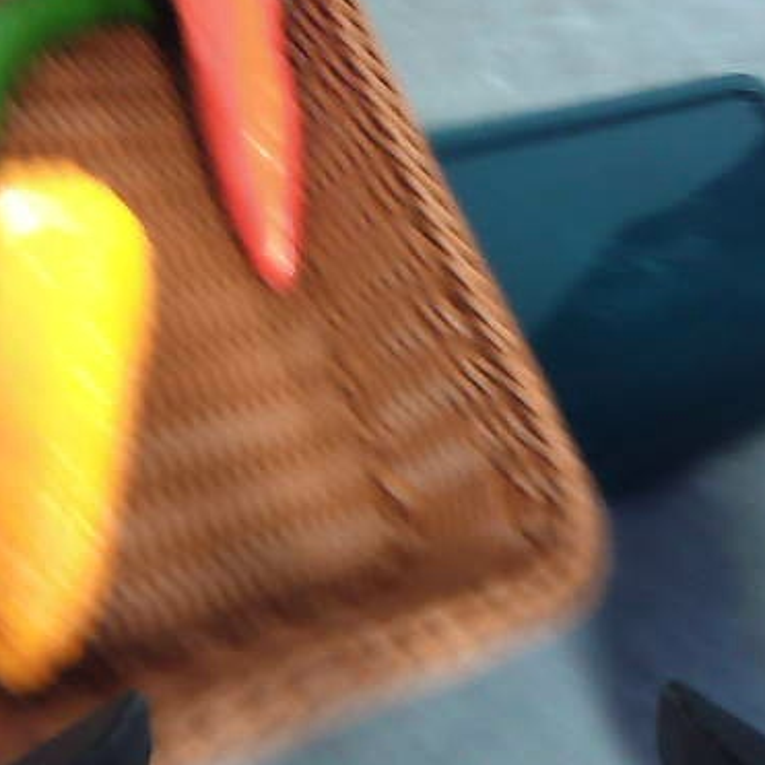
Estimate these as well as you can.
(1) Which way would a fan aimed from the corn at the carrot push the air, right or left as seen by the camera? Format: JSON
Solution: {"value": "right"}
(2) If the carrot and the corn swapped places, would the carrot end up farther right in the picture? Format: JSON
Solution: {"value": "no"}
